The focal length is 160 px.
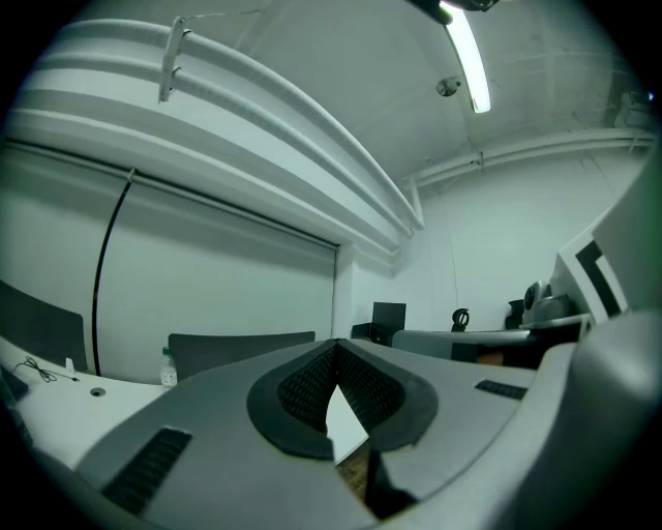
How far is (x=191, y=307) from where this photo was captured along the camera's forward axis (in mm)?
691

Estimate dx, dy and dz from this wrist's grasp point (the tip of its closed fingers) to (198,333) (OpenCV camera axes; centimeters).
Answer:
(-77.5, 34.8, 57.7)

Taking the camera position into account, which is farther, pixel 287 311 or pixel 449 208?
pixel 449 208

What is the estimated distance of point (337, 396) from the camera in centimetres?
58.4

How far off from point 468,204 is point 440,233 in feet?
1.854

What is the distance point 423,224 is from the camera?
1536 mm

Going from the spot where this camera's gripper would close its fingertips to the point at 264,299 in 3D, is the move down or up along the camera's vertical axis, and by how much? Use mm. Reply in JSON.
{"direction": "down", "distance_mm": 196}

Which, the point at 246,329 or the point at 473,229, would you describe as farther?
the point at 473,229

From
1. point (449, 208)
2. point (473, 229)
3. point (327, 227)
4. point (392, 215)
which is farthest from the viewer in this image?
point (449, 208)

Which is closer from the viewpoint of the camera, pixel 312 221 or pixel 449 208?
pixel 312 221

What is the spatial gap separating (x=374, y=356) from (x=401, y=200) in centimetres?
131.5

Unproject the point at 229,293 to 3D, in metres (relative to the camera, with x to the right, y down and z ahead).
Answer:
(-0.642, 0.185, 0.862)

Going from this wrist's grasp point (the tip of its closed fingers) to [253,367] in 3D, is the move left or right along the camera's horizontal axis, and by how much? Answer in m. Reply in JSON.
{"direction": "left", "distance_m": 0.050}

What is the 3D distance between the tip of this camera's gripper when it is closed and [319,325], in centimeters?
131.9

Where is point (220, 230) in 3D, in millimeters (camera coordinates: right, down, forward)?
(-715, -215, 869)

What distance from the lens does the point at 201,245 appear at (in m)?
0.774

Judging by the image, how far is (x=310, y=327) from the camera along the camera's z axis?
49.71 inches

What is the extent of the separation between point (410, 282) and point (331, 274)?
3.803 ft

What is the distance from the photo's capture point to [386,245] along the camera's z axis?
2.060m

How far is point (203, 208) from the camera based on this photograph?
79.4cm

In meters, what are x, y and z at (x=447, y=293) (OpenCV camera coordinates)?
(1.399, 0.362, 1.640)

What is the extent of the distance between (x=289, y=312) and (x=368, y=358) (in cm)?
116.3

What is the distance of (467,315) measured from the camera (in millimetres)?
1111

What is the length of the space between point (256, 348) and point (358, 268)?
111.6 cm

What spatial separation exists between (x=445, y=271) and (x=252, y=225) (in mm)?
2127

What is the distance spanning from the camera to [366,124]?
1491 mm

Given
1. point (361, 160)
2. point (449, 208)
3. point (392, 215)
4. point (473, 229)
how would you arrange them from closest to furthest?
point (361, 160), point (392, 215), point (473, 229), point (449, 208)
